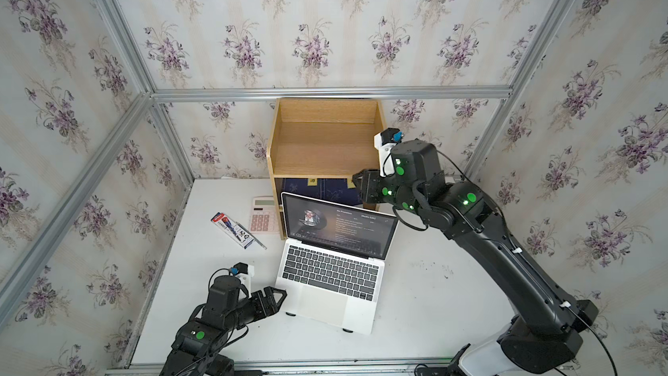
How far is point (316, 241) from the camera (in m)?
0.90
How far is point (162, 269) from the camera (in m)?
1.00
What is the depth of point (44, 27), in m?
0.61
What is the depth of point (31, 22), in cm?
58.2
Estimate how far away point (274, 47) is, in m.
0.88
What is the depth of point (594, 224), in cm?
73.3
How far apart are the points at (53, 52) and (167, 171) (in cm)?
51.8
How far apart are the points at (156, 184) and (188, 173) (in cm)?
18.8
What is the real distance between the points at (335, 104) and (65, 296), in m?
0.85
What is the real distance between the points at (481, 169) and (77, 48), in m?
1.35
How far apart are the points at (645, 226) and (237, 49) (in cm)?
111.2
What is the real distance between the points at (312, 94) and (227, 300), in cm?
70.0
